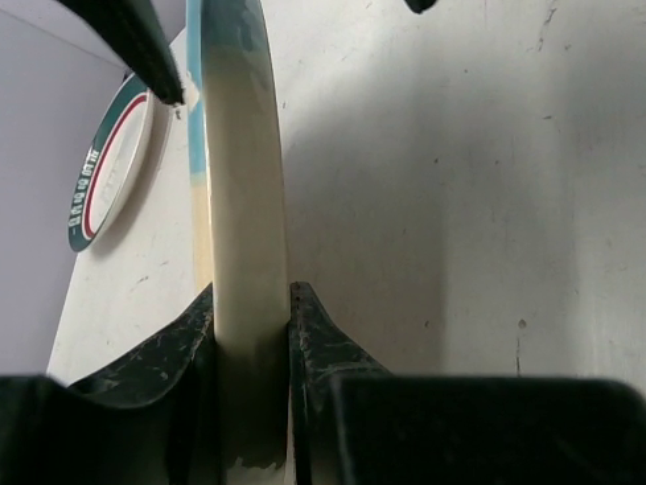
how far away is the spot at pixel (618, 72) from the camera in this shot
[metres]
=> 0.158 m
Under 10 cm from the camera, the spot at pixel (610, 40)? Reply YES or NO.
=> NO
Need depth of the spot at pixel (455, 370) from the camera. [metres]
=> 0.171 m
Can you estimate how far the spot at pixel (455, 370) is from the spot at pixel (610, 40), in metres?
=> 0.112 m
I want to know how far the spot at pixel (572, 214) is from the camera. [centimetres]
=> 15.6 cm
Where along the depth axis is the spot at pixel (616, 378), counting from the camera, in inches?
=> 5.3 in
